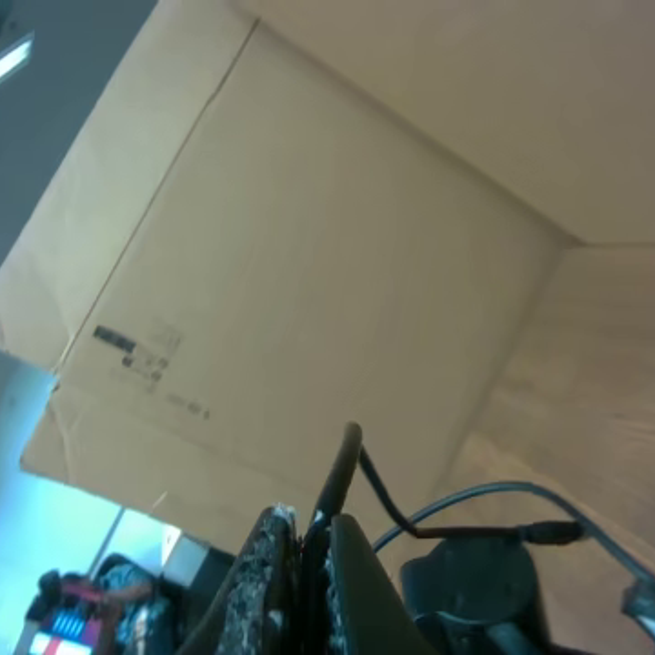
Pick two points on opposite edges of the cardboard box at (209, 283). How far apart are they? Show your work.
Physical size ≈ 80.1 cm
Endpoints: (48, 187), (464, 434)
Size in pixels = √((464 - 48)² + (434 - 187)²) = 484 px
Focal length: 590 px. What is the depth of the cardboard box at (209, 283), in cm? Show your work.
Distance = focal length × physical size / size in pixels = 590 × 80.1 / 484 = 97.6 cm
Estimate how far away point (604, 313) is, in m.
0.882
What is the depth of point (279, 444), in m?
0.993
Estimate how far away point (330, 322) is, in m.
0.993
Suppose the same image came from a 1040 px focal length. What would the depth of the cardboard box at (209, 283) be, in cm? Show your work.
Distance = focal length × physical size / size in pixels = 1040 × 80.1 / 484 = 172.1 cm
